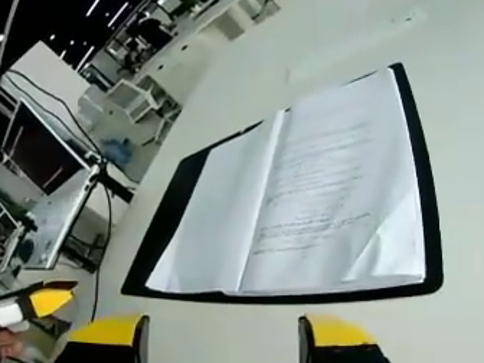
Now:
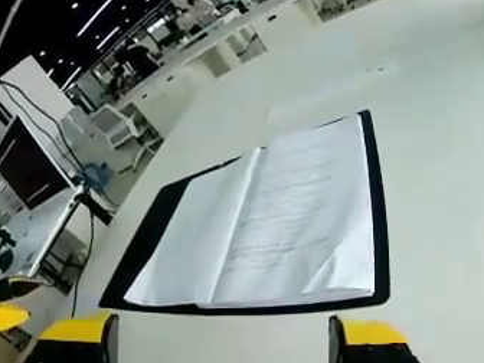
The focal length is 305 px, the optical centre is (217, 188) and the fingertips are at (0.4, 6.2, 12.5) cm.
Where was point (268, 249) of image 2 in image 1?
[301, 228]
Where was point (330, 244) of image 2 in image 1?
[372, 221]
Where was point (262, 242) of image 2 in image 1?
[294, 219]
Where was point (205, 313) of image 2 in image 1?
[231, 301]
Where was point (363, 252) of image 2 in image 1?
[411, 231]
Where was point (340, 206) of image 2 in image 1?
[380, 175]
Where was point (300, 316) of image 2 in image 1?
[341, 306]
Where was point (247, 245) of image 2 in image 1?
[276, 223]
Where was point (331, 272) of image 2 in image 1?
[376, 255]
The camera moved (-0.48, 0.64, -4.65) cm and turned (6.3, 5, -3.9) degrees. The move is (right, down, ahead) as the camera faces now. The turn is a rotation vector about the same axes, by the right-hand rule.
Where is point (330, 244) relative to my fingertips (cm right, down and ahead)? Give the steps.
Same point in image 1: (372, 221)
Lens distortion: noticeable, but triangulation still works here
Corrected for the turn = (372, 221) rotated by (-6.3, -5, 3.9) degrees = (339, 263)
Parallax in y = 263 - 244 = 19 px
Pixels from centre = 263 - 188 = 75 px
Depth = (focal length * move down - pixels from centre * move ahead) / parallax = (305 * 0.64 - 75 * (-4.65)) / 19 = (195.2 - (-348.75)) / 19 = 543.95 / 19 = 28.6 cm
Right of the camera: about 11.3 cm
Down from the camera: about 5.6 cm
From the fingertips = (right, down, depth) - fingertips = (11.3, 5.6, 28.6) - (0.4, 6.2, 12.5) = (10.9, -0.6, 16.1) cm
Between the fingers? no
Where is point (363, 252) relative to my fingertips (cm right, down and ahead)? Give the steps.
Same point in image 1: (411, 231)
Lens distortion: noticeable, but triangulation still works here
Corrected for the turn = (411, 231) rotated by (-6.3, -5, 3.9) degrees = (375, 275)
Parallax in y = 275 - 252 = 23 px
Pixels from centre = 275 - 188 = 87 px
Depth = (focal length * move down - pixels from centre * move ahead) / parallax = (305 * 0.64 - 87 * (-4.65)) / 23 = (195.2 - (-404.55)) / 23 = 599.75 / 23 = 26.1 cm
Right of the camera: about 13.9 cm
Down from the camera: about 6.1 cm
From the fingertips = (right, down, depth) - fingertips = (13.9, 6.1, 26.1) - (0.4, 6.2, 12.5) = (13.5, -0.1, 13.6) cm
Between the fingers? no
